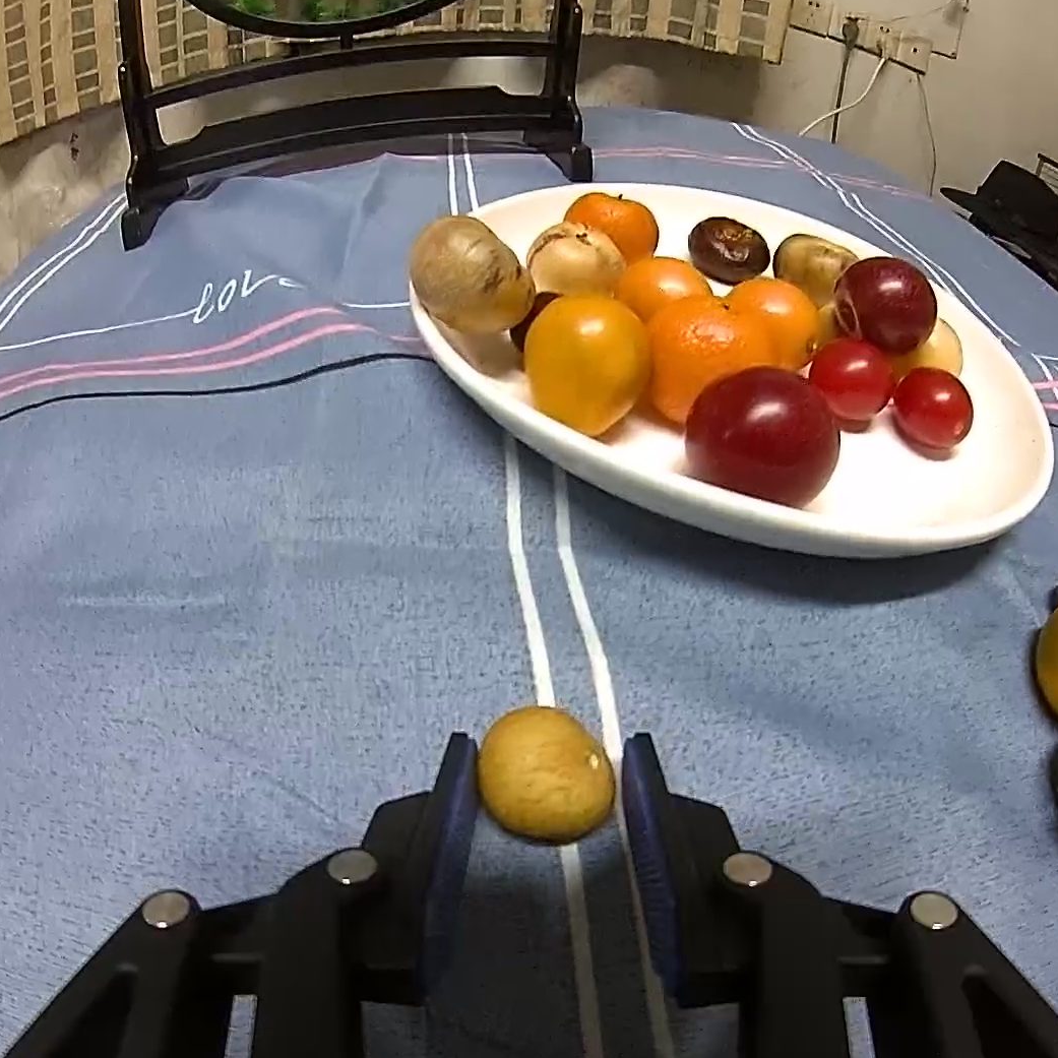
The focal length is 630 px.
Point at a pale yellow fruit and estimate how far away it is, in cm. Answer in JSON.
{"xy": [547, 783], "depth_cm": 11.1}
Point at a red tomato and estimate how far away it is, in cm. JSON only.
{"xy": [852, 370], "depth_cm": 18.8}
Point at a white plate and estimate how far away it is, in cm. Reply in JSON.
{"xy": [891, 498], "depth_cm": 18.5}
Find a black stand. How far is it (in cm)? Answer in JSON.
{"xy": [547, 118], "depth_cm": 39.8}
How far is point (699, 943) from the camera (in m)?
0.068
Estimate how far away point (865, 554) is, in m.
0.143
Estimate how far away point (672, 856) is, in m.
0.084
